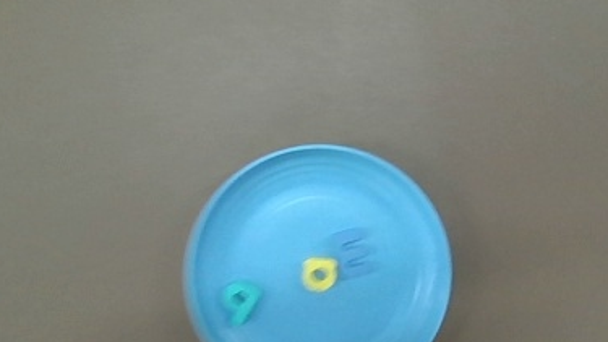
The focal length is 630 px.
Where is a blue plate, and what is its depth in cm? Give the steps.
Location: (320, 256)
Endpoints: (184, 274), (451, 274)
Apparent span = 451 - 184 = 267 px
Real span ≈ 20.0 cm
Distance from the camera = focal length × real span / apparent span = 630 × 20.0 / 267 = 47.2 cm
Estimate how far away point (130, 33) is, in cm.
47.5
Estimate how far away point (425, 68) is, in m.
0.487
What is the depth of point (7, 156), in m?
0.478
